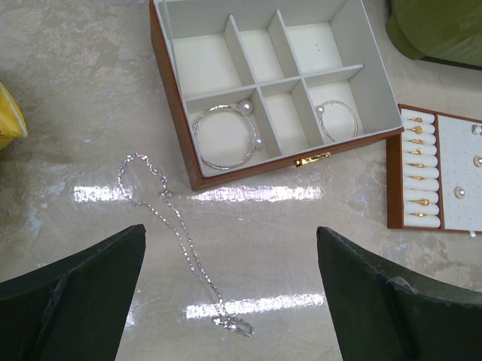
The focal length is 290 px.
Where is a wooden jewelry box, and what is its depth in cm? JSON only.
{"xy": [434, 159], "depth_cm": 36.6}
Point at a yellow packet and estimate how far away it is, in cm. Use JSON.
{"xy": [12, 123], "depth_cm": 20.4}
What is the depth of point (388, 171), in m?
0.37
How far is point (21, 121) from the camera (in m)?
0.21
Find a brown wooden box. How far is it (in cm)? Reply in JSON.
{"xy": [469, 180], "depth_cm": 37.7}
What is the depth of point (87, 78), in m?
0.29
